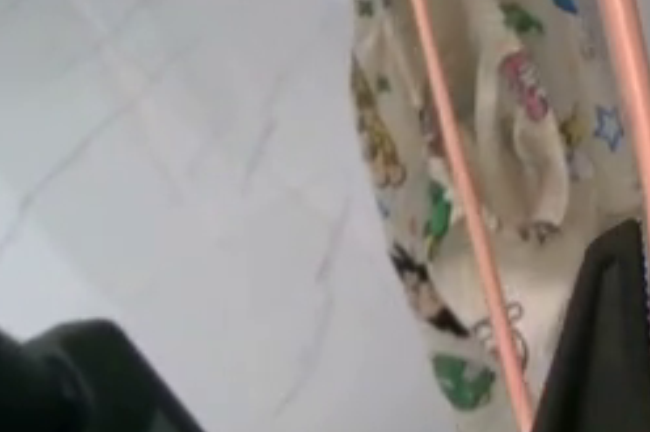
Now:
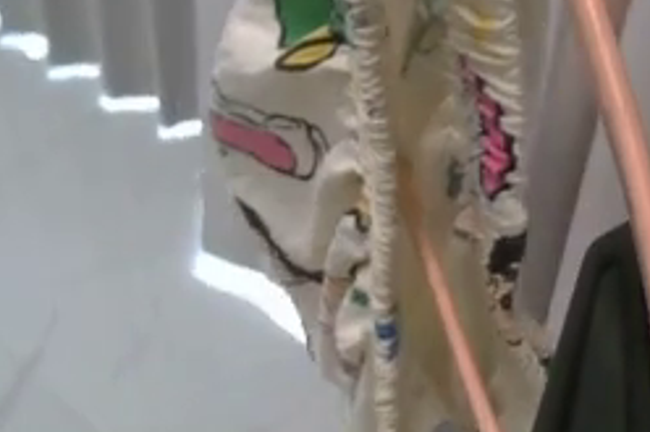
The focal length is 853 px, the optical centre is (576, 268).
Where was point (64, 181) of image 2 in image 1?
[338, 64]
